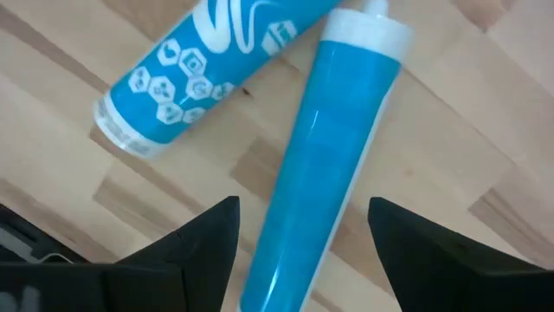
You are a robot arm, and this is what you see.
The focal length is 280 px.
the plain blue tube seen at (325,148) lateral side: right
